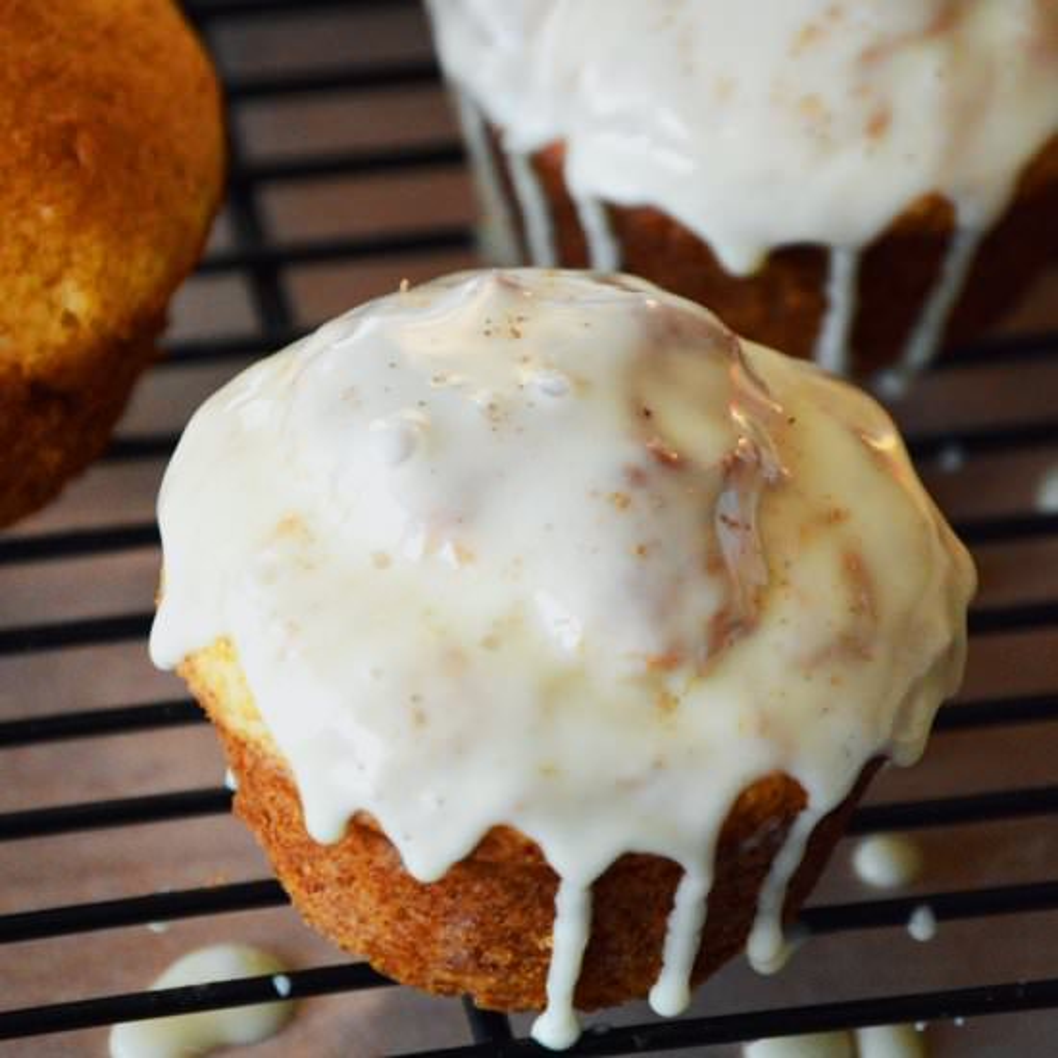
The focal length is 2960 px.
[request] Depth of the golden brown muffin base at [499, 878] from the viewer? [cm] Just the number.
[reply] 27.0
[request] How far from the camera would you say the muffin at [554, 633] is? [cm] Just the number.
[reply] 26.4
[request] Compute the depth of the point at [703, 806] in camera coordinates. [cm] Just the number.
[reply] 26.4
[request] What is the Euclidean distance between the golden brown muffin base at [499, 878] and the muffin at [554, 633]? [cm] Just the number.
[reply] 2.4
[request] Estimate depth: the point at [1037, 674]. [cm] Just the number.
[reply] 33.7
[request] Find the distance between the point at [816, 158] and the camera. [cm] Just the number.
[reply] 32.5
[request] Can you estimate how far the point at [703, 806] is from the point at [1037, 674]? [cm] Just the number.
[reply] 8.5
